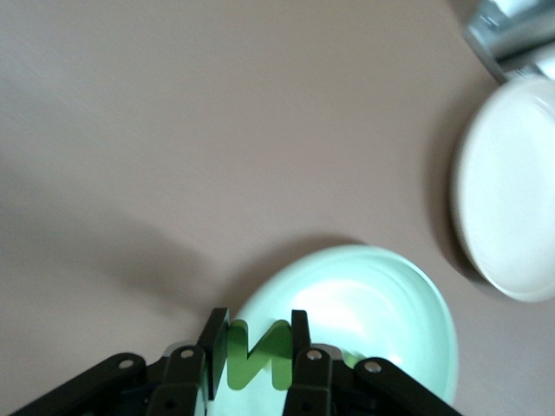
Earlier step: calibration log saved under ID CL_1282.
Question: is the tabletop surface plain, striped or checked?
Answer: plain

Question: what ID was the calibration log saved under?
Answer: CL_1282

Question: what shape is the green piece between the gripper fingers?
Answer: It's a zigzag, like a letter M or N.

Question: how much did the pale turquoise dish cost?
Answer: can't tell from the photo

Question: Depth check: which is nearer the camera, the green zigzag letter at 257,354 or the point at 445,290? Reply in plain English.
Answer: The green zigzag letter at 257,354 is closest.

